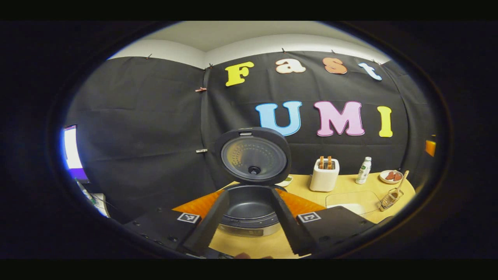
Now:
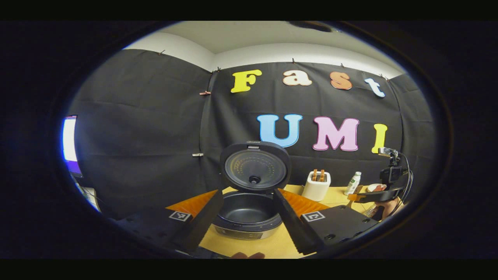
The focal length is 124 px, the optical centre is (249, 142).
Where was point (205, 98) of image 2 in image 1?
[201, 95]
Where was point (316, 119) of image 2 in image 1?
[316, 104]
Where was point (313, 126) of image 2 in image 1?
[314, 111]
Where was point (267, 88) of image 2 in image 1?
[261, 78]
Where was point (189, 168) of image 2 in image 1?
[194, 165]
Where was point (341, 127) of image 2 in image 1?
[343, 111]
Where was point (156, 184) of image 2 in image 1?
[162, 185]
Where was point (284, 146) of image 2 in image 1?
[287, 134]
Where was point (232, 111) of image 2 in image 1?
[229, 104]
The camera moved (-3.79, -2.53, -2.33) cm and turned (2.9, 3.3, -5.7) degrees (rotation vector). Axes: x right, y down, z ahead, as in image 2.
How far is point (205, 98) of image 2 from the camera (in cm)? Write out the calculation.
Same point in image 1: (201, 95)
Lens distortion: too large to triangulate
Depth ≈ 105.1 cm
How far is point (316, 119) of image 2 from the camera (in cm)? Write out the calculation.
Same point in image 1: (316, 104)
Lens distortion: too large to triangulate
Depth ≈ 76.7 cm
